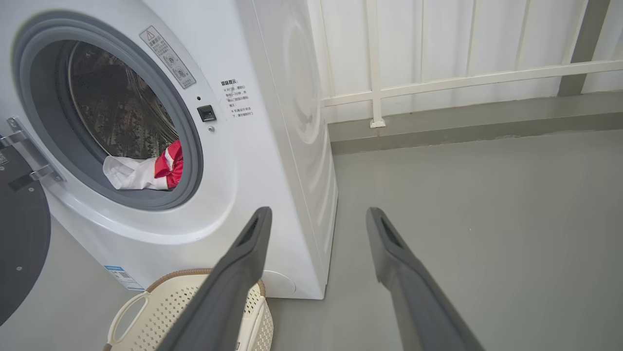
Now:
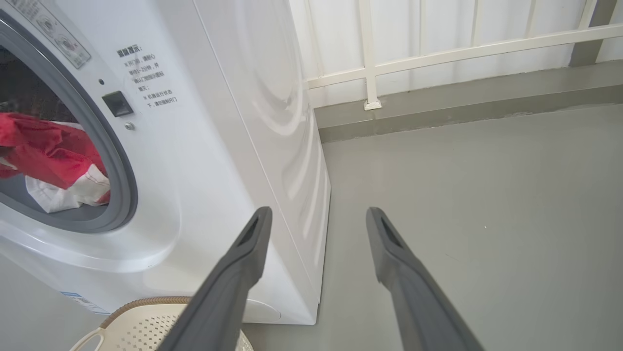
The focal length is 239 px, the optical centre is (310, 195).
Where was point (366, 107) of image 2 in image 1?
[371, 125]
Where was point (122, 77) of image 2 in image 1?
[220, 97]
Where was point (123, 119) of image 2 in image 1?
[208, 124]
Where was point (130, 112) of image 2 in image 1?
[214, 119]
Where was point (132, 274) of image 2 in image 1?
[179, 246]
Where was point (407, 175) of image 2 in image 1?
[406, 185]
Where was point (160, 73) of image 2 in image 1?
[246, 97]
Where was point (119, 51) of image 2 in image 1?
[222, 82]
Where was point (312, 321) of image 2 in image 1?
[321, 297]
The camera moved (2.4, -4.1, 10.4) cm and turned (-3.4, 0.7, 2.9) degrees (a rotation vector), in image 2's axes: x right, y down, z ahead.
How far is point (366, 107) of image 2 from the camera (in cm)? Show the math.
In image 1: (371, 125)
Lens distortion: small
Without the rotation = (371, 125) rotated by (3.4, -0.7, -2.9) degrees = (365, 107)
Shift in x = 365 - 366 = -1 px, too small to triangulate
Estimated depth ~ 103.3 cm
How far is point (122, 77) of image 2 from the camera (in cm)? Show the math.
In image 1: (220, 97)
Lens distortion: small
Without the rotation = (220, 97) rotated by (3.4, -0.7, -2.9) degrees = (209, 84)
Shift in x = 209 - 122 = 87 px
Pixels from centre = 209 - 310 = -101 px
Depth = (focal length * move right - pixels from centre * move ahead) / shift = (239 * 2.4 - (-101) * 10.4) / 87 = (573.6 - (-1050.4)) / 87 = 1624 / 87 = 18.7 cm
